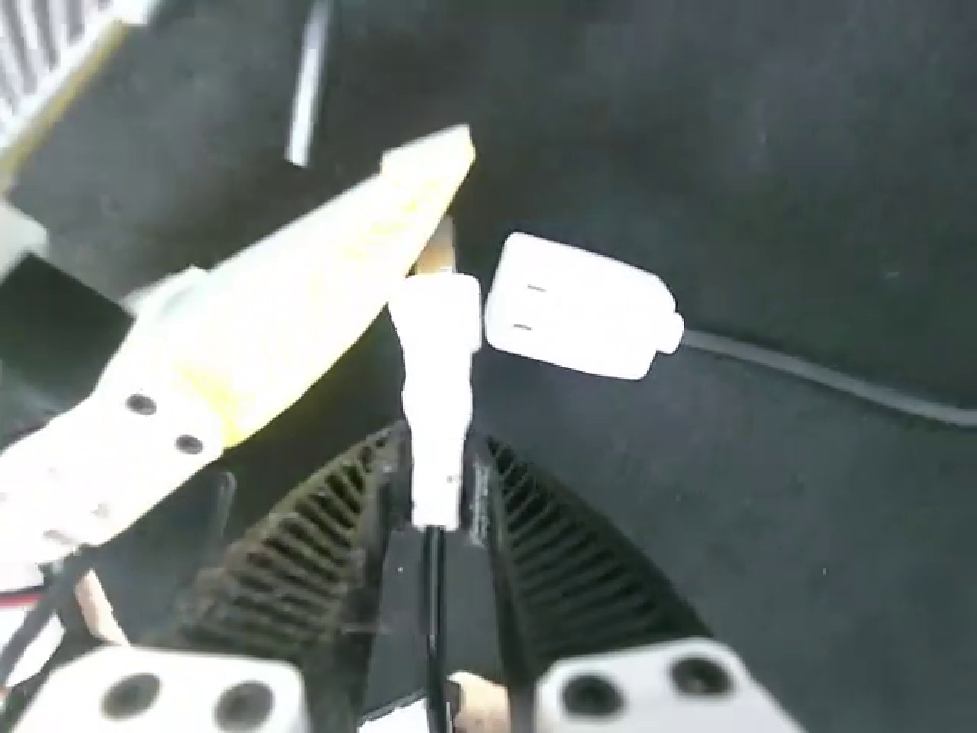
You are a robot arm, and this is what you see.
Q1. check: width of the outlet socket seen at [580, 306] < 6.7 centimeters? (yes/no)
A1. yes

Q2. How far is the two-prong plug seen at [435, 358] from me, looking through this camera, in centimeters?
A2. about 13 centimeters

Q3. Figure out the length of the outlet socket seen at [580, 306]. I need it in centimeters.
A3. about 6 centimeters

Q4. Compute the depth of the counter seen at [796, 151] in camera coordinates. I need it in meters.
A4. about 0.19 meters

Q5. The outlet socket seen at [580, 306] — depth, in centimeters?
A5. about 19 centimeters

